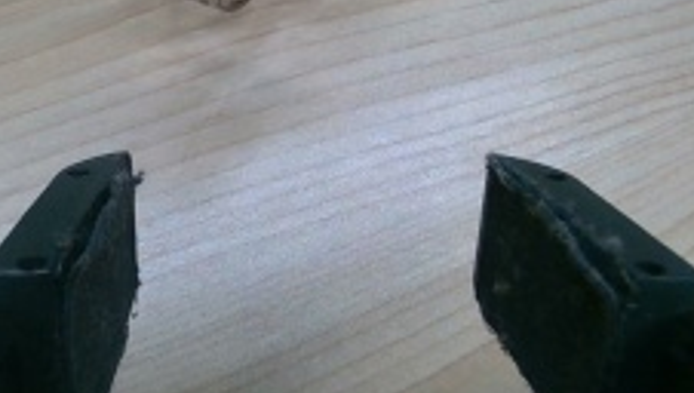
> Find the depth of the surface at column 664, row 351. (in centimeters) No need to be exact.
8 cm.
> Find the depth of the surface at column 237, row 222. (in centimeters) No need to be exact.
15 cm.
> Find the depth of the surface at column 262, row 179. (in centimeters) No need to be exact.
15 cm.
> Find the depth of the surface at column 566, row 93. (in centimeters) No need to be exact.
18 cm.
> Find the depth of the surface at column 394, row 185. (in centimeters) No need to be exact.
16 cm.
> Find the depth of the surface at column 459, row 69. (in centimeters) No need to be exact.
18 cm.
